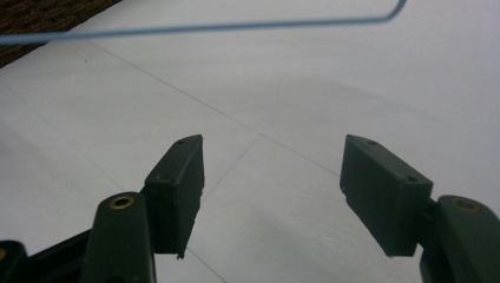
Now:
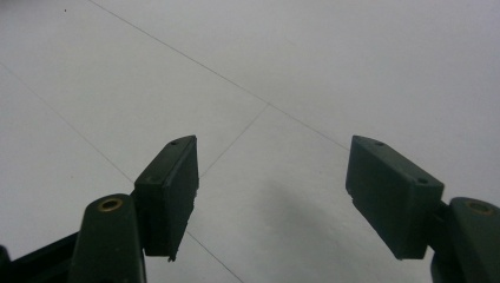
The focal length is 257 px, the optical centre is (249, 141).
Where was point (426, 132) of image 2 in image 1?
[402, 153]
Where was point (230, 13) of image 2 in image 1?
[226, 55]
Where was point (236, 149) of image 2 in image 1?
[232, 175]
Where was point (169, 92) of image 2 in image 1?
[174, 127]
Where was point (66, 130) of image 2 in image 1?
[86, 164]
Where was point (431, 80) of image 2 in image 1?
[405, 106]
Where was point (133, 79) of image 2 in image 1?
[143, 117]
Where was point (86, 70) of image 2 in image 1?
[103, 111]
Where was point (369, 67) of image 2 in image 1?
[350, 97]
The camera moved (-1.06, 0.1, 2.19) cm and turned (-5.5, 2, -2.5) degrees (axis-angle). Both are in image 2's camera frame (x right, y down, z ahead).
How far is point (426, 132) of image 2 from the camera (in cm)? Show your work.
In image 1: (402, 153)
Lens distortion: small
Without the rotation = (402, 153) rotated by (5.5, -2, 2.5) degrees = (390, 135)
Disparity in x = 390 - 426 = -36 px
Pixels from centre = 390 - 249 = 141 px
Depth = (focal length * move right - pixels from centre * move ahead) / disparity = (257 * (-1.06) - 141 * 2.19) / (-36) = (-272.42 - 308.79) / (-36) = -581.21 / (-36) = 16.1 cm
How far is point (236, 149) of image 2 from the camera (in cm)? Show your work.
In image 1: (232, 175)
Lens distortion: small
Without the rotation = (232, 175) rotated by (5.5, -2, 2.5) degrees = (222, 149)
Disparity in x = 222 - 236 = -14 px
Pixels from centre = 222 - 249 = -27 px
Depth = (focal length * move right - pixels from centre * move ahead) / disparity = (257 * (-1.06) - (-27) * 2.19) / (-14) = (-272.42 - (-59.13)) / (-14) = -213.29 / (-14) = 15.2 cm
